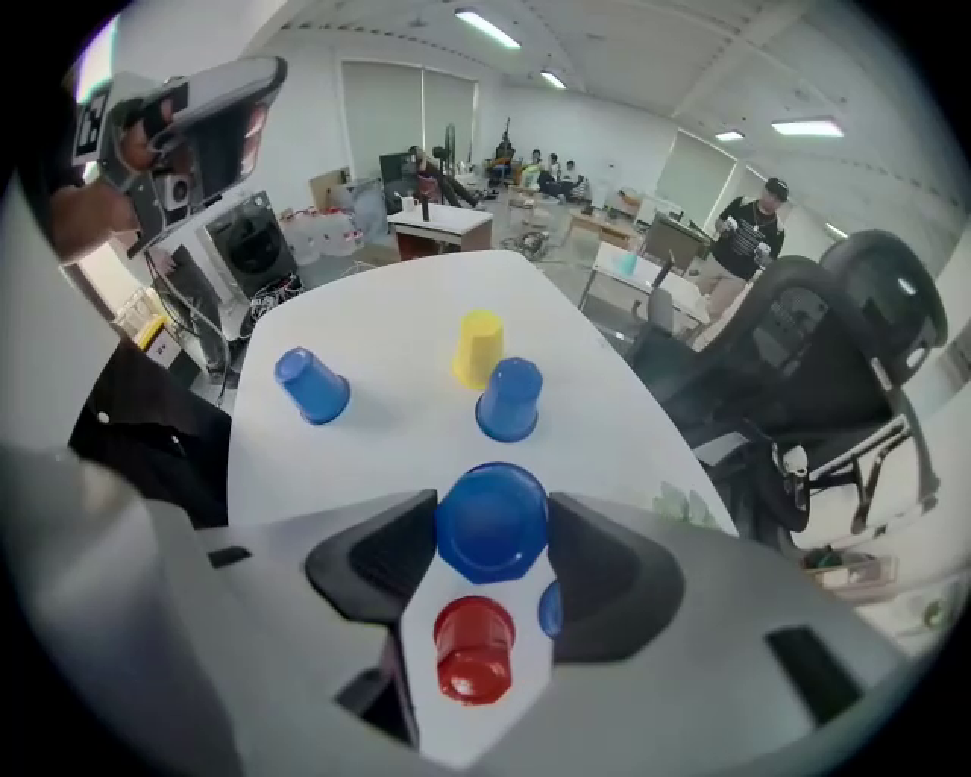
The width of the yellow cup seen at 480,340 is 5.0 cm.
End to end, the yellow cup seen at 480,340 spans about 9.3 cm.
